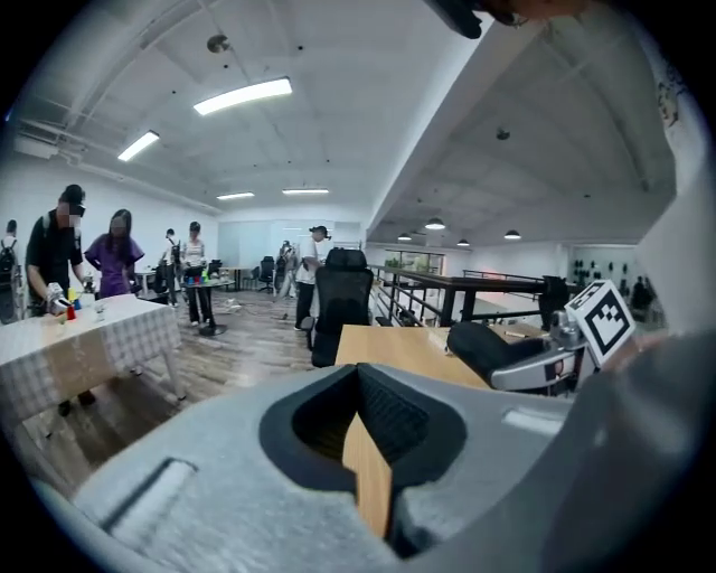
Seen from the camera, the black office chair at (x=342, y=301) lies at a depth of 4.8 feet.
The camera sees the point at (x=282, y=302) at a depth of 13.6 feet.
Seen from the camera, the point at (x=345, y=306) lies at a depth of 4.8 feet.
